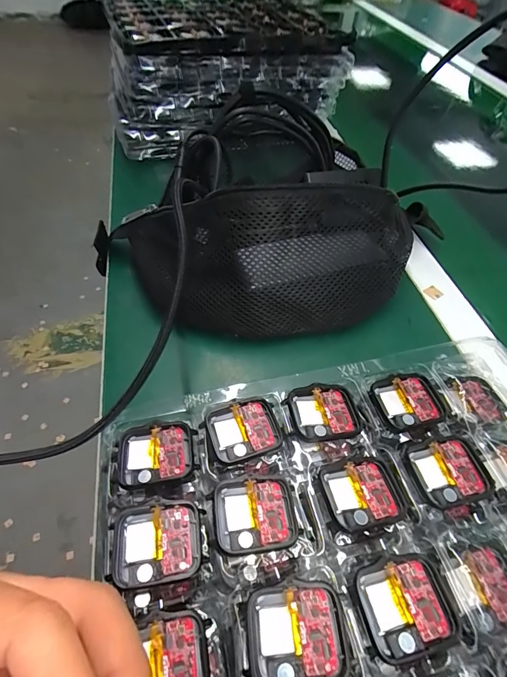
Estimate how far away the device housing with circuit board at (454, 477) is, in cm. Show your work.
Opposite edges: (416, 486), (480, 462)
True size ≈ 4.0 cm
Size in pixels = √((480 - 416)² + (486 - 462)²) = 68 px
Focal length ≈ 360 px
Depth = focal length × true size / size in pixels = 360 × 4.0 / 68 = 21.2 cm
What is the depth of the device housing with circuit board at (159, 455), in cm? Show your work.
Opposite edges: (117, 456), (193, 455)
True size ≈ 4.5 cm
Size in pixels = √((193 - 117)² + (456 - 455)²) = 76 px
Depth = focal length × true size / size in pixels = 360 × 4.5 / 76 = 21.3 cm
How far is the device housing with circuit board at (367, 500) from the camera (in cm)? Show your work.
Opposite edges: (350, 459), (374, 531)
True size ≈ 4.3 cm
Size in pixels = √((374 - 350)² + (531 - 459)²) = 76 px
Depth = focal length × true size / size in pixels = 360 × 4.3 / 76 = 20.4 cm
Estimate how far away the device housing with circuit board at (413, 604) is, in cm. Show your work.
Opposite edges: (383, 558), (424, 657)
True size ≈ 5.2 cm
Size in pixels = √((424 - 383)² + (657 - 558)²) = 107 px
Depth = focal length × true size / size in pixels = 360 × 5.2 / 107 = 17.5 cm
